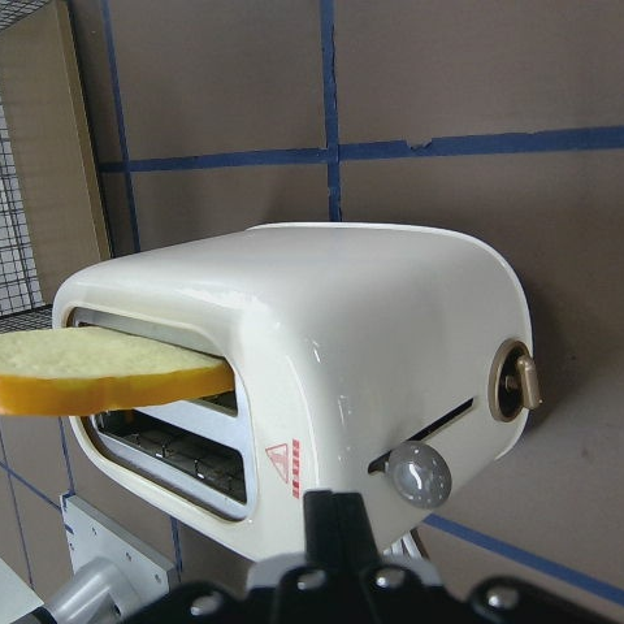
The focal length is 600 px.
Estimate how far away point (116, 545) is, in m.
0.729
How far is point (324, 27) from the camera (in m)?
0.364
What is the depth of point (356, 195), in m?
0.378
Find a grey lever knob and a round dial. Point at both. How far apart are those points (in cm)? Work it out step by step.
Grey lever knob: at (417, 475), depth ≈ 21.4 cm
Round dial: at (516, 382), depth ≈ 28.5 cm
Offset across the image ≈ 6.6 cm
Depth offset = 28.5 − 21.4 = 7.1 cm
Total distance = √(offset across the image² + depth offset²) = √(6.6² + 7.1²) = 9.7 cm
